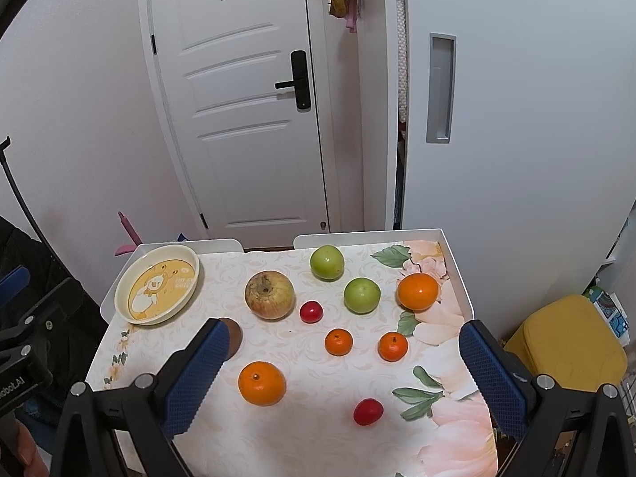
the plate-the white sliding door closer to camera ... the white sliding door
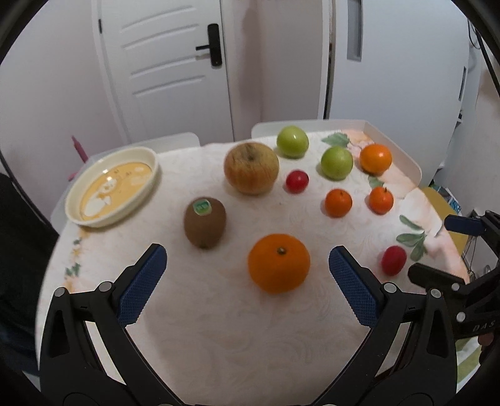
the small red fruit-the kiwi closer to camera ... the kiwi
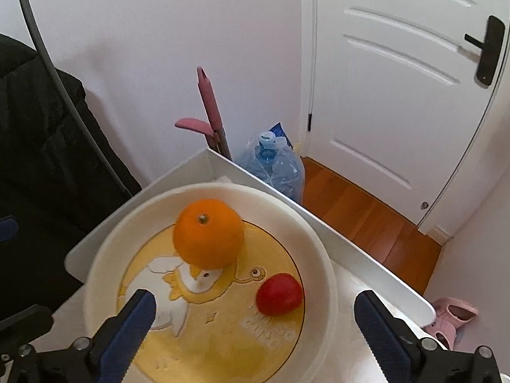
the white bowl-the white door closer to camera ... the white bowl
